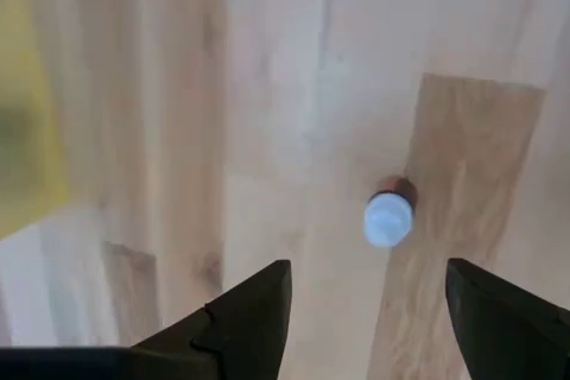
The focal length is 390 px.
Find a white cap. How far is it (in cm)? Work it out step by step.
Location: (387, 220)
Edges: (363, 219), (412, 219)
Size in the image = 412 − 363 = 49 px
Physical size ≈ 1.8 cm
Depth = focal length × physical size / size in the image = 390 × 1.8 / 49 = 14.3 cm
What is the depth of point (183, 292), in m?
0.225
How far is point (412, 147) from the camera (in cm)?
16.4
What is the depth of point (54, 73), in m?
0.198
